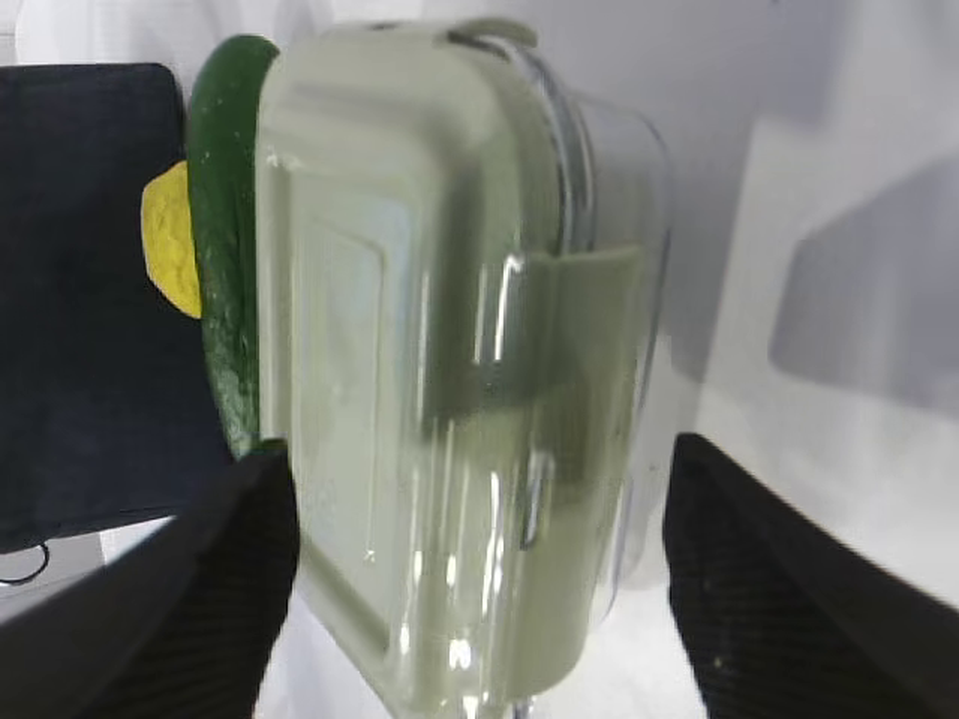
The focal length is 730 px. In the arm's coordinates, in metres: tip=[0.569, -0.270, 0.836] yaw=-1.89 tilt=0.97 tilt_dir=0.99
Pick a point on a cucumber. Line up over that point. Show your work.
Cucumber: at (225, 105)
Spot straight below the gripper: (500, 478)
Error right in the image ≈ -0.171 m
Error up in the image ≈ 0.073 m
Image right, in the arm's axes = (cos(yaw), sin(yaw)) = (cos(-1.89), sin(-1.89)) = (-0.314, -0.949)
Image up, in the arm's axes = (-sin(yaw), cos(yaw)) = (0.949, -0.314)
Move = error right × image right + error up × image up = -0.171 × (-0.314, -0.949) + 0.073 × (0.949, -0.314) = (0.123, 0.139) m
Target = tip + move = (0.569, -0.270) + (0.123, 0.139) = (0.692, -0.131) m
Distance to move = √(0.123² + 0.139²) = 0.186 m
Lined up before moving (within 0.02 m)? 0.186 ≥ 0.02, so no
